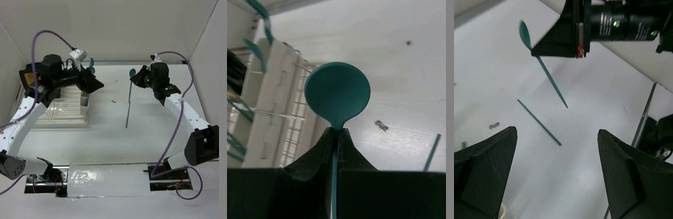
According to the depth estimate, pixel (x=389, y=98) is 15in from the camera.
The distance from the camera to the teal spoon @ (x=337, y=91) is 5in.
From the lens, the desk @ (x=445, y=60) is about 13in away.
